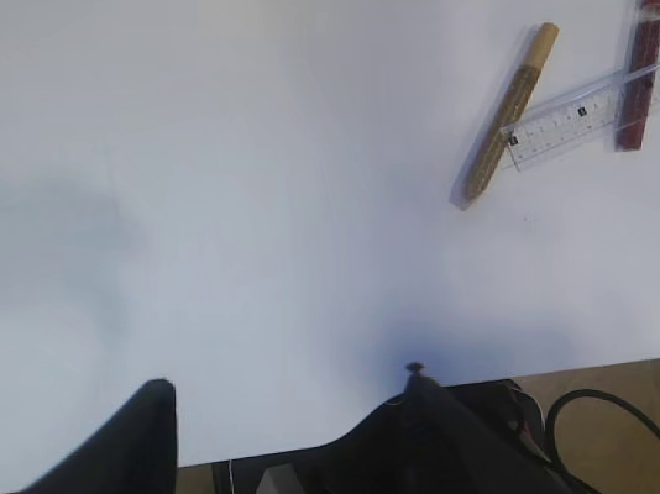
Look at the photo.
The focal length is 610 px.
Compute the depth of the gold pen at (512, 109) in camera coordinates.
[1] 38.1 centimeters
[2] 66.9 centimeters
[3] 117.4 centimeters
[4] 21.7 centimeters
1
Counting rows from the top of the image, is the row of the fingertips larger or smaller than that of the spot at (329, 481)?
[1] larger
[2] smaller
2
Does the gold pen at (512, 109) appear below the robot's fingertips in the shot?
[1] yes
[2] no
2
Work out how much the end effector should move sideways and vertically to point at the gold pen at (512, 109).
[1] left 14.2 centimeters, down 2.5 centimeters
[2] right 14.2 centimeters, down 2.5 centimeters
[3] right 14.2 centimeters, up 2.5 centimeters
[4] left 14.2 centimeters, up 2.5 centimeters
3
